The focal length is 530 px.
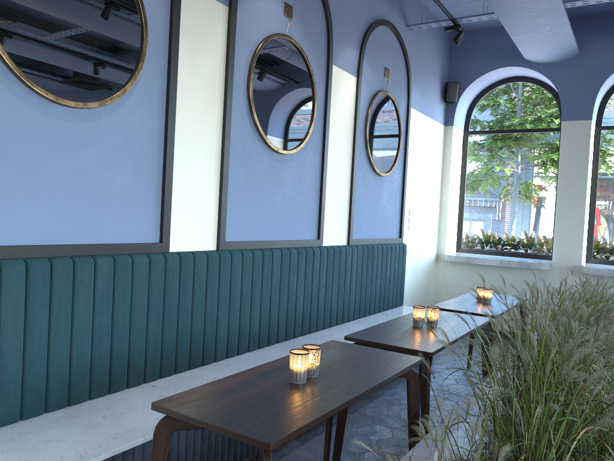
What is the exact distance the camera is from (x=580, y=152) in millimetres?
6201

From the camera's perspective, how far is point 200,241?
10.7ft

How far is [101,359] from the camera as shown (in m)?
2.61

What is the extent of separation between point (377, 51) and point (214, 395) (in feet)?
13.7

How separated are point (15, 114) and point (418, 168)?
4.79 meters

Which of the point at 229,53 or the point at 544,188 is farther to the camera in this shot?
the point at 544,188

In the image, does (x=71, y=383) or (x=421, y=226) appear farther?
(x=421, y=226)

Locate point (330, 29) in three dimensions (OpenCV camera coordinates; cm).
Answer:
(19, -165, 436)

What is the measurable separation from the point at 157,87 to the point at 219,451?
1.94 meters

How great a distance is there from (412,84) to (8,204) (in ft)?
15.5

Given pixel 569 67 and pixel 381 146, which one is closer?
pixel 381 146

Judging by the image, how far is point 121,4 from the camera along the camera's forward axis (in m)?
2.66

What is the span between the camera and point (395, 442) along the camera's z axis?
336 cm

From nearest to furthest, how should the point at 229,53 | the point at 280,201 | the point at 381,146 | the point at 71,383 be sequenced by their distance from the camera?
the point at 71,383 → the point at 229,53 → the point at 280,201 → the point at 381,146

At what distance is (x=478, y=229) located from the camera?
7.30 m

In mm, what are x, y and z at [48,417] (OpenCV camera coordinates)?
(-1140, 825, 2349)

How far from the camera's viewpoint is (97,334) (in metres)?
2.58

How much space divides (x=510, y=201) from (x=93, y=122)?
586 centimetres

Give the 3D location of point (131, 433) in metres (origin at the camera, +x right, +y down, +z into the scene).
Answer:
(-0.74, 0.85, 2.23)

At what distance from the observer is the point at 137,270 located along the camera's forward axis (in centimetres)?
277

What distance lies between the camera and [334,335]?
4270mm

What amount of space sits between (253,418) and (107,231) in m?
1.44

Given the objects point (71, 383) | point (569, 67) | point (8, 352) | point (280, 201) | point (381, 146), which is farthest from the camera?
point (569, 67)
